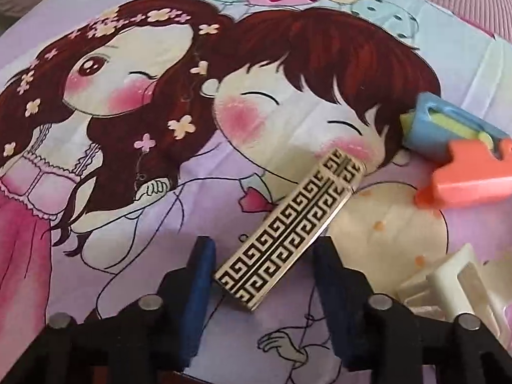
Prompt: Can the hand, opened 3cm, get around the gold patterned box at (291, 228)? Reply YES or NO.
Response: YES

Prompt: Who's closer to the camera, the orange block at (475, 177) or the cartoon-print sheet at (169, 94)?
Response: That would be the orange block.

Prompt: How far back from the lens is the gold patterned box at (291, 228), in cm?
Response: Depth: 11.9cm.

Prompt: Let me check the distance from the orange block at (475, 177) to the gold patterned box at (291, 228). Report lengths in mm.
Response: 89mm or so.

